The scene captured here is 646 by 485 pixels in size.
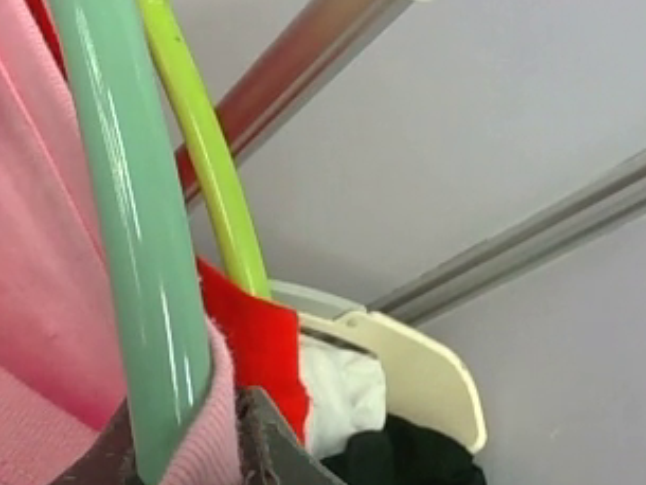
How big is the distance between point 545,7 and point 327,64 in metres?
0.34

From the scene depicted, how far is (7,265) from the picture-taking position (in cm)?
14.7

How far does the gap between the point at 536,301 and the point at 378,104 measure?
234 millimetres

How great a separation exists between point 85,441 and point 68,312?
0.02 m

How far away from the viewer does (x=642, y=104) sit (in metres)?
0.62

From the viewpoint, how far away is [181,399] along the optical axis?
3.65 inches

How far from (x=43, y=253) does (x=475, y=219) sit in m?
0.60

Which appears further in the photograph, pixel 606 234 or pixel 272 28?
pixel 606 234

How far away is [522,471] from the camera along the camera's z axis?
67.1cm

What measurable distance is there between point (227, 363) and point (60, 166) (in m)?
0.05

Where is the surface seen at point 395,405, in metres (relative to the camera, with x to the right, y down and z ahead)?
(0.061, 0.143, 0.725)

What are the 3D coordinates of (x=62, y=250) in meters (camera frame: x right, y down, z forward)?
(-0.045, 0.001, 0.140)

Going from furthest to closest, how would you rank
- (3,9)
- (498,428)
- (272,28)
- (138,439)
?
(498,428)
(272,28)
(3,9)
(138,439)

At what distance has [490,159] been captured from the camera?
65.3 centimetres

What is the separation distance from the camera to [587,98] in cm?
60.9

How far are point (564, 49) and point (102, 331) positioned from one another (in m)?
0.49

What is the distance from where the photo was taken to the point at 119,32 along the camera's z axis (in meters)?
0.10

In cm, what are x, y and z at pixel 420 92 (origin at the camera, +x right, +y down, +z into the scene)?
(6.5, -10.2, 59.4)

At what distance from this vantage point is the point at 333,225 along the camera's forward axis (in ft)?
2.35

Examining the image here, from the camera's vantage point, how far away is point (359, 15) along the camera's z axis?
223mm

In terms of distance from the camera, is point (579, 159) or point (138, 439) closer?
point (138, 439)

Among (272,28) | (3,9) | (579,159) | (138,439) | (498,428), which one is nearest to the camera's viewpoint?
(138,439)

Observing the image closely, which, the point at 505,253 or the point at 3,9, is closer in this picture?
the point at 3,9
